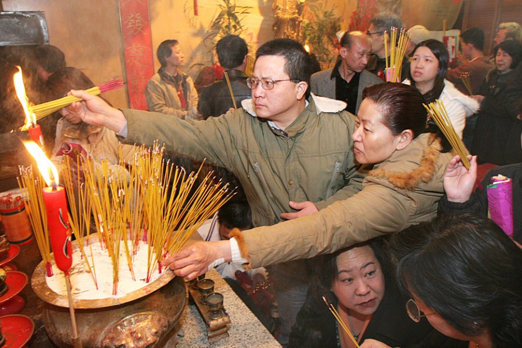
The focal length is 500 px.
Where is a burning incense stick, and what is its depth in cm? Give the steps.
Pixel: (36, 211)
Edge pixels: (26, 167), (50, 276)
Apparent span = sqrt((50 - 26)^2 + (276 - 167)^2) = 112 px
Real span ≈ 27.0 cm
Depth = focal length * real span / apparent span = 500 * 27.0 / 112 = 120.5 cm
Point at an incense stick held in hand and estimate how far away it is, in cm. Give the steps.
Pixel: (72, 98)
Edge pixels: (30, 111), (122, 81)
Apparent span = sqrt((122 - 30)^2 + (111 - 81)^2) = 97 px
Real span ≈ 25.9 cm
Depth = focal length * real span / apparent span = 500 * 25.9 / 97 = 133.5 cm
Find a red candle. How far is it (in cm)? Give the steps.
Pixel: (59, 225)
Edge pixels: (52, 186), (66, 273)
Apparent span = sqrt((66 - 52)^2 + (273 - 186)^2) = 88 px
Real span ≈ 14.4 cm
Depth = focal length * real span / apparent span = 500 * 14.4 / 88 = 81.8 cm
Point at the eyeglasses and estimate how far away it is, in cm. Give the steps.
Pixel: (265, 82)
Edge pixels: (246, 83), (298, 81)
Apparent span = sqrt((298 - 246)^2 + (83 - 81)^2) = 52 px
Real span ≈ 16.2 cm
Depth = focal length * real span / apparent span = 500 * 16.2 / 52 = 155.8 cm
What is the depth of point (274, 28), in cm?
222.1
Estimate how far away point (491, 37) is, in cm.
158.3
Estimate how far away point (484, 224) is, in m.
1.080
